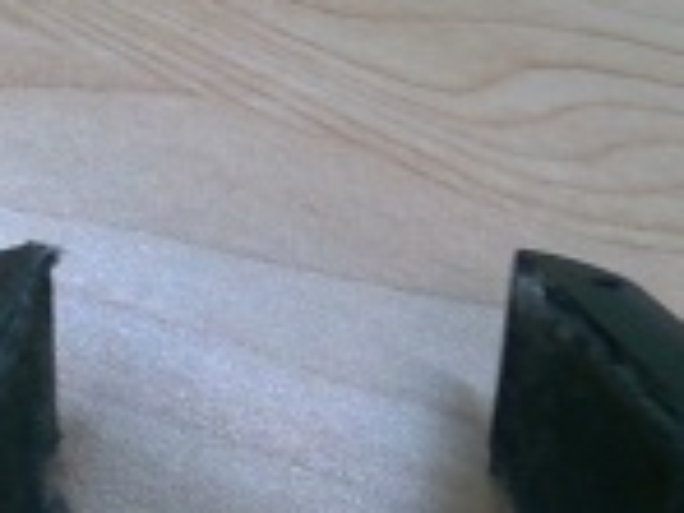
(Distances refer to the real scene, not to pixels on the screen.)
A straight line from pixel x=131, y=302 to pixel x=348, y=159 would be 3 cm long.
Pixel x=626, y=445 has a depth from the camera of 8 cm.
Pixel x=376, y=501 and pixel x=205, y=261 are 3 cm apart.
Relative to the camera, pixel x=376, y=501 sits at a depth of 11 cm.
